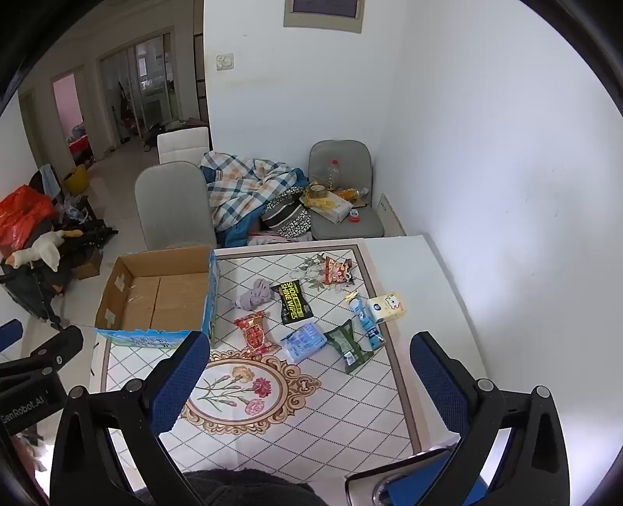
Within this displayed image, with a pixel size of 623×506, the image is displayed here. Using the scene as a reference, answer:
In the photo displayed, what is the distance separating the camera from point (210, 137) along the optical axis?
1.247 meters

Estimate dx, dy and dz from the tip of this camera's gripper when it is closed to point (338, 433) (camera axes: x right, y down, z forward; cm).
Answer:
(6.3, 33.3, 29.9)

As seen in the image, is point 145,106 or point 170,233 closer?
point 170,233

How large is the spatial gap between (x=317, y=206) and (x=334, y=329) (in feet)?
2.735

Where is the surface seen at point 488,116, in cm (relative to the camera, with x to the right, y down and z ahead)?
(51.6, -42.7, 44.5)

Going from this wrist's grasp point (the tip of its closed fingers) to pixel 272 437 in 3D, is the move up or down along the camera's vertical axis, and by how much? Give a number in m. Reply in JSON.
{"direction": "down", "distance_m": 0.334}

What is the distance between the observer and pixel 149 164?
252.9 cm

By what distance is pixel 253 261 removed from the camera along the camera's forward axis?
0.709m

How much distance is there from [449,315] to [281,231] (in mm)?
924

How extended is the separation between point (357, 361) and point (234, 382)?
0.937ft

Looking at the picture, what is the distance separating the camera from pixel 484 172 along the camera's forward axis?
0.526 meters

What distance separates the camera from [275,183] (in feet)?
3.817

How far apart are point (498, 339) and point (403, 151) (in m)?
0.904

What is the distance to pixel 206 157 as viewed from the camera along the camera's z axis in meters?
1.146

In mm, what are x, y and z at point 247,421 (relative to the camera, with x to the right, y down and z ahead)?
(-134, 343, 432)

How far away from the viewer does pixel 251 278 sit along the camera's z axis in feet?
2.206

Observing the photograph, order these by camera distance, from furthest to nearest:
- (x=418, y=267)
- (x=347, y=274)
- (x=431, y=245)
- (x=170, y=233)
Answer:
(x=170, y=233), (x=431, y=245), (x=418, y=267), (x=347, y=274)

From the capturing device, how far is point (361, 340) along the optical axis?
1.891ft

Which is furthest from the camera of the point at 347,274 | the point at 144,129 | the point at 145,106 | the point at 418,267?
the point at 144,129

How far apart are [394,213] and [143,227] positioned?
4.151 feet

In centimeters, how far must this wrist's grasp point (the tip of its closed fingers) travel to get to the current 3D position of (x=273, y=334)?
47.1

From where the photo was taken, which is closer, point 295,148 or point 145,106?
point 295,148

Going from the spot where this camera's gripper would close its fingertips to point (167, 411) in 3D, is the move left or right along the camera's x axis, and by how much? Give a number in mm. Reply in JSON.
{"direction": "left", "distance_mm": 53}

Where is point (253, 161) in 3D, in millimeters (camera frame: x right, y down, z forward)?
(-315, -590, 1260)

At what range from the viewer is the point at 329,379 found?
20.06 inches

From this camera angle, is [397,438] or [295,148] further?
[295,148]

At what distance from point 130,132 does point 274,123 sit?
14.612 ft
